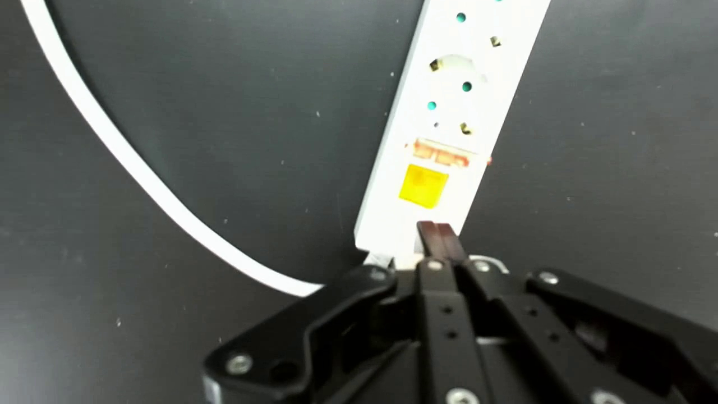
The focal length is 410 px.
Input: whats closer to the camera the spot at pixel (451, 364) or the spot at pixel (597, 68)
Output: The spot at pixel (451, 364), by the look of it.
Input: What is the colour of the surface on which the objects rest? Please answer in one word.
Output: Black
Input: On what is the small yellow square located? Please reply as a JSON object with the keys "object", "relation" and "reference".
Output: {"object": "yellow square", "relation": "on", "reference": "white power strip"}
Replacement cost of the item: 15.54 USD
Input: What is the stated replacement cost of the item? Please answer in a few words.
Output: 15.54 USD
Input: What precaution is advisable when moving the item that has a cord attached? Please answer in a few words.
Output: Avoid pulling on the cord.
